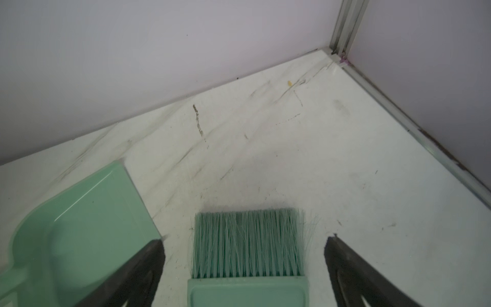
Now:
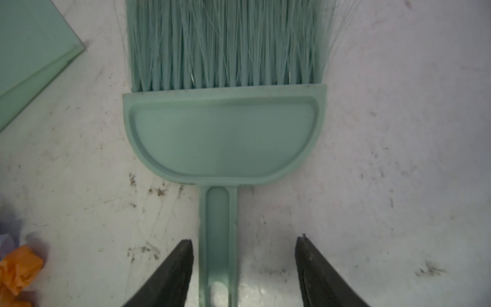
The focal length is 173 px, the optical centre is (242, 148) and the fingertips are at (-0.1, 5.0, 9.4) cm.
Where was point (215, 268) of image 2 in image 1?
out of view
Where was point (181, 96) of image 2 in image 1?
[224, 283]
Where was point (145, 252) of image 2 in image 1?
out of view
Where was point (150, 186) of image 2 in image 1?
out of view
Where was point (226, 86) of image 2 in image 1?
[250, 275]
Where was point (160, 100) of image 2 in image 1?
[211, 285]
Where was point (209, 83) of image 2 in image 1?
[240, 273]
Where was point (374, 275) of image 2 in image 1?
out of view
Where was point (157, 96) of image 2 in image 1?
[209, 282]
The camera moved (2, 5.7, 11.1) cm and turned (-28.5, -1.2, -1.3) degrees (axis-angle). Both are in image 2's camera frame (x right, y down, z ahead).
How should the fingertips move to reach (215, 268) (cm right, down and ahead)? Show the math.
Match in image 1: out of view, so can't triangulate
Estimated depth ≈ 10.4 cm
Right of the camera ≈ -1.6 cm
Down from the camera ≈ 6.7 cm
Offset = (right, down, depth) − fingertips = (-1.6, 6.7, 10.4) − (-0.1, 5.0, 9.4) = (-1.5, 1.7, 1.0) cm
Between the fingers? no
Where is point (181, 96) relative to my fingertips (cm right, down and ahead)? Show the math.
Match in image 1: (224, 283)
Lens distortion: small, but non-square pixels can throw off triangulation
Estimated depth ≈ 10.5 cm
Right of the camera ≈ -3.7 cm
Down from the camera ≈ -2.9 cm
Offset = (right, down, depth) − fingertips = (-3.7, -2.9, 10.5) − (-0.1, 5.0, 9.4) = (-3.6, -7.9, 1.1) cm
Between the fingers? no
